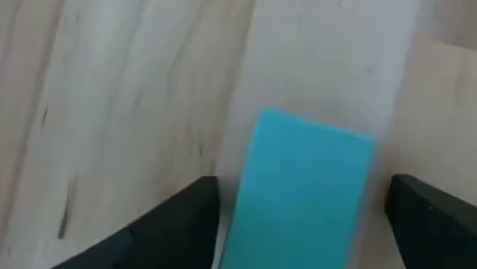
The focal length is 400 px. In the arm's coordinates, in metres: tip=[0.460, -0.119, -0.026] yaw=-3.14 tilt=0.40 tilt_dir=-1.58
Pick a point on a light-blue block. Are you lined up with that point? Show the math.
Light-blue block: pixel (290, 222)
Going straight down, the gripper lands at: (310, 192)
Offset right in the image ≈ -0.007 m
Offset up in the image ≈ -0.001 m
Image right, in the arm's axes = (cos(yaw), sin(yaw)) = (cos(-3.14), sin(-3.14)) = (-1.000, -0.002)
Image up, in the arm's axes = (-sin(yaw), cos(yaw)) = (0.002, -1.000)
Move = offset right × image right + offset up × image up = -0.007 × (-1.000, -0.002) + (-0.001) × (0.002, -1.000) = (0.007, 0.001) m
Target = tip + move = (0.460, -0.119) + (0.007, 0.001) = (0.467, -0.118) m
Distance to move = √(0.007² + 0.001²) = 0.007 m
Lined up (within 0.02 m)? 0.007 < 0.02, so yes
